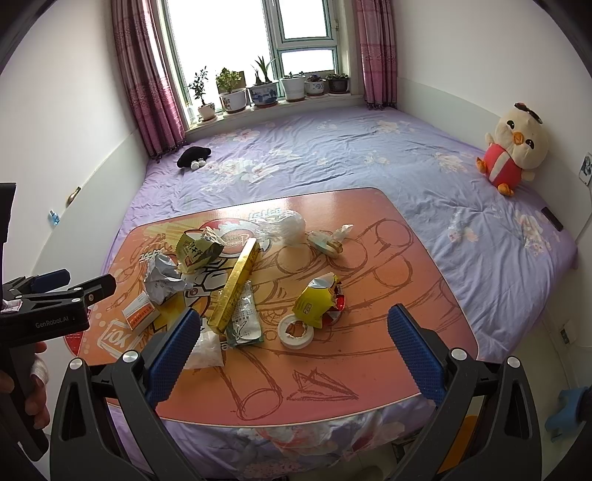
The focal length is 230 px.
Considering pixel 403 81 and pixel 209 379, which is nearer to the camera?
pixel 209 379

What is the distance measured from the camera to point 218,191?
3.331 feet

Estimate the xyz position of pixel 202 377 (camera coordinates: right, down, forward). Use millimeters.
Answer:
(-103, 149, 205)

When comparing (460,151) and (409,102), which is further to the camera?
(409,102)

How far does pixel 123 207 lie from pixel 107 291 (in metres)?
1.140

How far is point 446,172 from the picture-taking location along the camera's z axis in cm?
91.9

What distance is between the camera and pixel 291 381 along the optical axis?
201mm

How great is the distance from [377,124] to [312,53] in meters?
0.889

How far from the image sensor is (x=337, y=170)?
1.013 meters

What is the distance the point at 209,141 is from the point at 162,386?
1.734 meters

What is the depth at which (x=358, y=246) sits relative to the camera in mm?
330

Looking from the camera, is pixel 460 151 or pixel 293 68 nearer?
pixel 460 151

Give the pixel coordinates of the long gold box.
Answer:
(236, 282)

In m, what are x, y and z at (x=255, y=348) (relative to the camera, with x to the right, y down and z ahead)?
(-0.044, 0.116, 0.231)

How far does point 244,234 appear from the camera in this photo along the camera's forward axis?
14.76 inches

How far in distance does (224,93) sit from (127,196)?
41.90 inches

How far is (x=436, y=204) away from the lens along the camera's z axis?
2.514ft

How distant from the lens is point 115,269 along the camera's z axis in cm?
34.2
